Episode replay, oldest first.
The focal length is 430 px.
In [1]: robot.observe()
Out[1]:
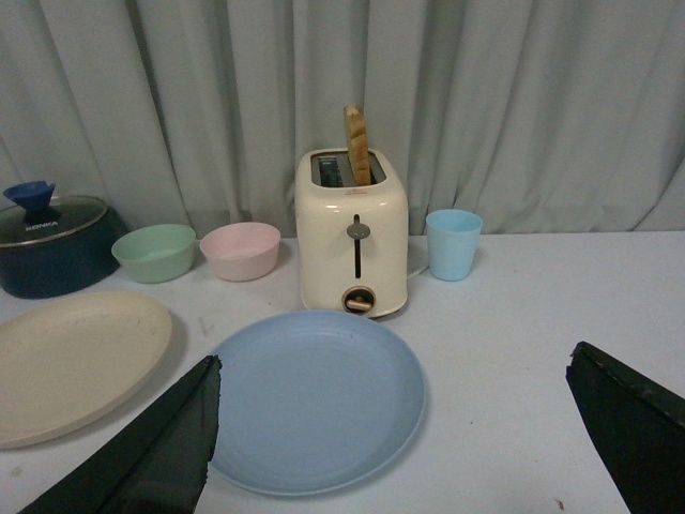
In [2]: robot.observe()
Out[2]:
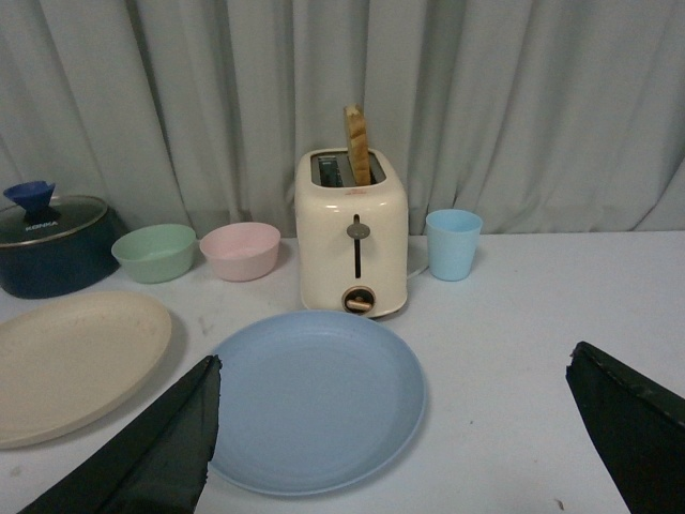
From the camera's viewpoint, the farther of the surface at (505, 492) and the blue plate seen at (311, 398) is the blue plate seen at (311, 398).
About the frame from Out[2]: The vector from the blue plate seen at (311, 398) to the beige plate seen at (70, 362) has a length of 28.3 centimeters.
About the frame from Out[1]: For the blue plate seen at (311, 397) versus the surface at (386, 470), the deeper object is the blue plate seen at (311, 397).
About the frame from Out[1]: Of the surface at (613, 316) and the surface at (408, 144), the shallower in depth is the surface at (613, 316).
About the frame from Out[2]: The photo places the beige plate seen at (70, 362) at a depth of 47.6 centimeters.
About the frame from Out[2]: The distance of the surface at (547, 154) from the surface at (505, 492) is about 49.4 centimeters.
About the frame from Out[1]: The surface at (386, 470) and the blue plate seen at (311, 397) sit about 10.3 centimeters from each other.
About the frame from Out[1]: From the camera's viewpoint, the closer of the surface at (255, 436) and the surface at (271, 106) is the surface at (255, 436).
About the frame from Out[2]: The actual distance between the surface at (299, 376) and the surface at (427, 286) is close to 24.0 centimeters.
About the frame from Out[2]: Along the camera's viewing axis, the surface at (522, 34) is 54.1 centimeters out.
